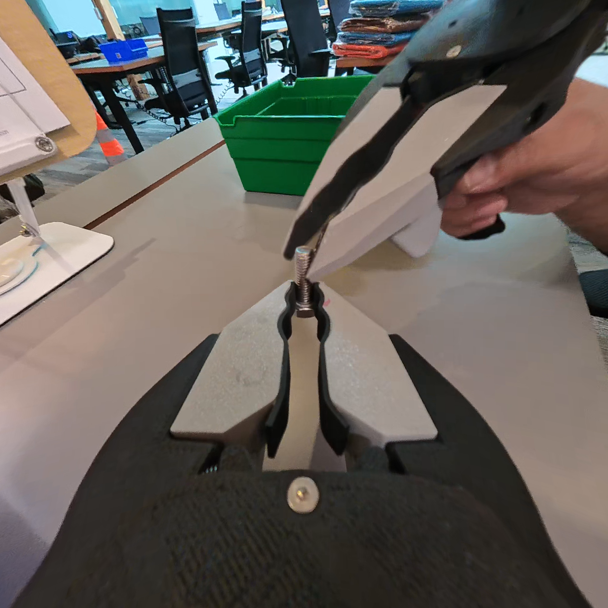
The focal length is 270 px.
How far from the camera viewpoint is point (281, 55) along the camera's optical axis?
401.3 centimetres

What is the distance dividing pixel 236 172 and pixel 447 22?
0.41 meters

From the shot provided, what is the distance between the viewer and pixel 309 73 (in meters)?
1.86

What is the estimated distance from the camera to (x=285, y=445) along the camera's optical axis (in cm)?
17.4

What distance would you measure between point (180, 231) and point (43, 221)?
24.8 cm

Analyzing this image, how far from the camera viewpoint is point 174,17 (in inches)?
87.01

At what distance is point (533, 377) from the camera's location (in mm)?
187

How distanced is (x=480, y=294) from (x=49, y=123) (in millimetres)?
430

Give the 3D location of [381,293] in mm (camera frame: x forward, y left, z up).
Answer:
(255, -75, 9)

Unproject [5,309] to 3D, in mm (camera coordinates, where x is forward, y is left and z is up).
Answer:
(287, 315, -7)

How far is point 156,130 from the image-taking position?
3.58m

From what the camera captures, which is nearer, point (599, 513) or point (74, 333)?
point (599, 513)

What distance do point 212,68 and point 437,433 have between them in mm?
5873

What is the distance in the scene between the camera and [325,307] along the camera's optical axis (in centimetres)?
10.9

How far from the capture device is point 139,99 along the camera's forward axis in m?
4.75

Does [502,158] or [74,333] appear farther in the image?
[74,333]

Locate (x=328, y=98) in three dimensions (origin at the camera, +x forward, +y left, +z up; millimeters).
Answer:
(460, -43, 347)

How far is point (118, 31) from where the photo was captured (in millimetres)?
4414

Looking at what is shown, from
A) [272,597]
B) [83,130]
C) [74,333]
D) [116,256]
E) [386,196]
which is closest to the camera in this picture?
[272,597]

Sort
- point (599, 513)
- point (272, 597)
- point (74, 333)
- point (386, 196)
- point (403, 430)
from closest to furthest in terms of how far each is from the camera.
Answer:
point (272, 597) < point (403, 430) < point (386, 196) < point (599, 513) < point (74, 333)

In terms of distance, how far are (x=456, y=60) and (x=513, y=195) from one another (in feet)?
0.31

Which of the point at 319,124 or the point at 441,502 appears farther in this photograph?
the point at 319,124

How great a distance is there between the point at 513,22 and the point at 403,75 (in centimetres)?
4.5
